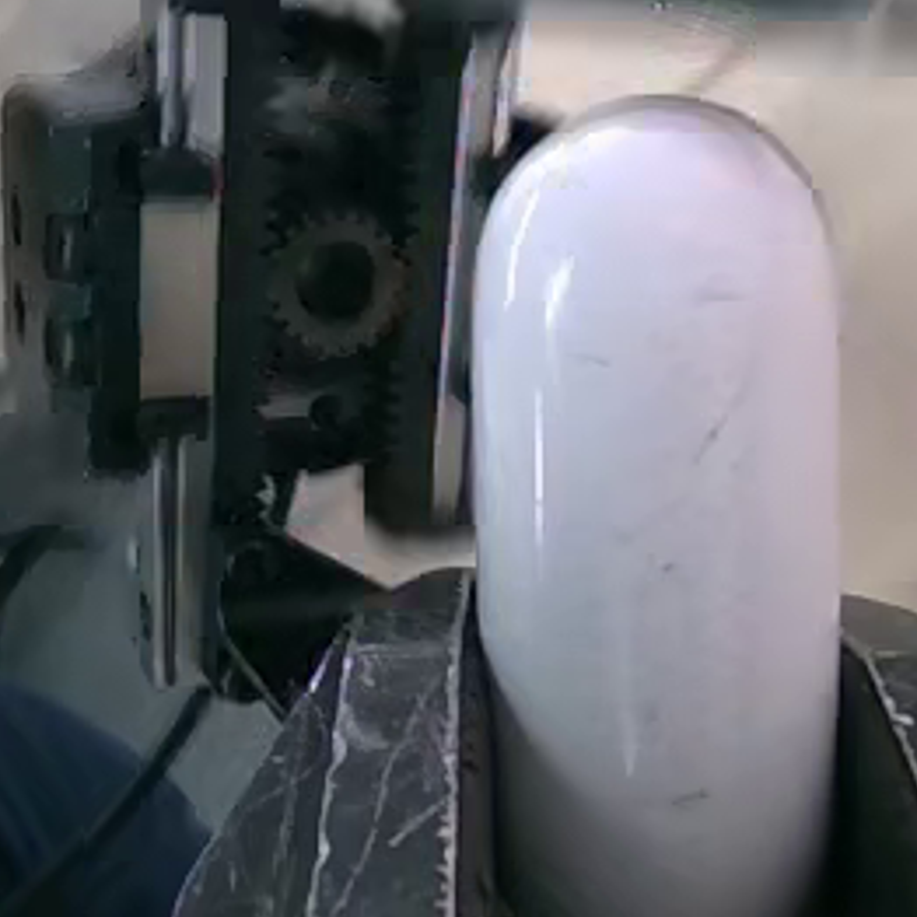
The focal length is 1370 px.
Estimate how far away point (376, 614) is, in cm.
8.2
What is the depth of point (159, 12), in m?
0.13
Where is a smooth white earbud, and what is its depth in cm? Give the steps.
Pixel: (652, 400)
Edge pixels: (477, 549), (838, 549)
Apparent size = 838 - 477 = 361 px
Actual size ≈ 2.0 cm
Depth = focal length · actual size / apparent size = 1370 · 2.0 / 361 = 7.6 cm
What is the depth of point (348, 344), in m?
0.15
